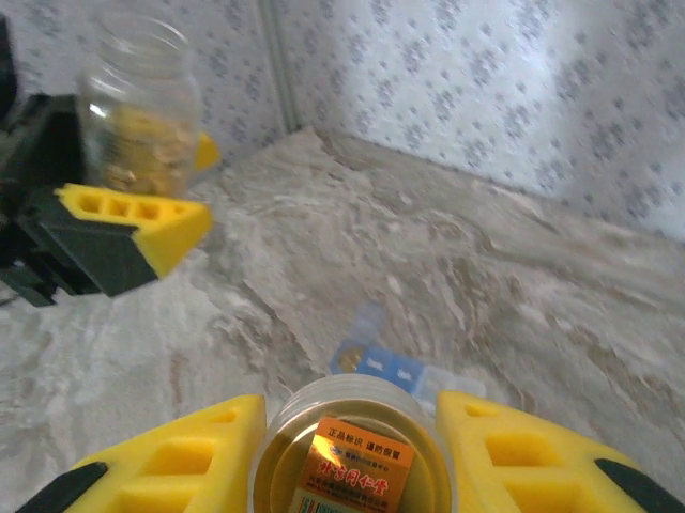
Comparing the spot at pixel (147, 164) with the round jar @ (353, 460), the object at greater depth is the spot at pixel (147, 164).
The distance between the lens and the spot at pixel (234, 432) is 7.3 cm.
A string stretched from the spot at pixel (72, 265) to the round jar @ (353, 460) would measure 18.6 cm.
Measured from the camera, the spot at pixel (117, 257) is 19.3 cm away.
